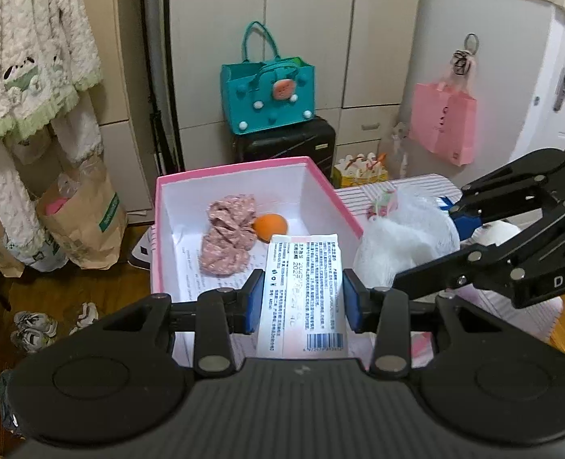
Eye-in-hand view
nearer item, the surface at (x=488, y=156) vs the pink scrunchie at (x=227, y=246):
the pink scrunchie at (x=227, y=246)
how much farther the surface at (x=275, y=30) is than the orange ball at (x=270, y=226):
470 mm
lens-to-teal bag at (x=268, y=89) distance:
859 mm
the orange ball at (x=270, y=226) to the pink scrunchie at (x=227, y=246) dist:
79 mm
the pink box at (x=329, y=188) distance from lens:
355 mm
estimated depth of the pouf at (x=407, y=239):
150 mm
the black suitcase at (x=285, y=145) z-depth:
967 mm
the surface at (x=446, y=117) camera depth:
967 mm
